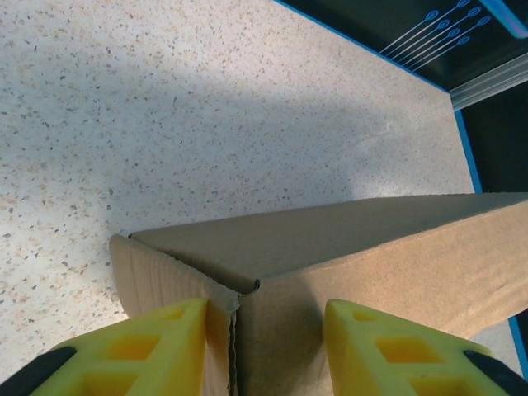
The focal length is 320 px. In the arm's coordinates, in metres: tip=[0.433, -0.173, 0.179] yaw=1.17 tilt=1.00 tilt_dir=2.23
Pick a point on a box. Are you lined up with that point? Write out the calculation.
Box: at (439, 261)
Where the gripper would land, going straight down: (268, 315)
Error right in the image ≈ 0.086 m
Error up in the image ≈ 0.023 m
Image right, in the arm's axes = (cos(yaw), sin(yaw)) = (cos(1.17), sin(1.17)) = (0.390, 0.921)
Image up, in the arm's axes = (-sin(yaw), cos(yaw)) = (-0.921, 0.390)
Move = error right × image right + error up × image up = 0.086 × (0.390, 0.921) + 0.023 × (-0.921, 0.390) = (0.012, 0.088) m
New position = tip + move = (0.433, -0.173) + (0.012, 0.088) = (0.445, -0.085) m
Length of the move = √(0.012² + 0.088²) = 0.089 m
Lined up (within 0.02 m)? 0.089 ≥ 0.02, so no
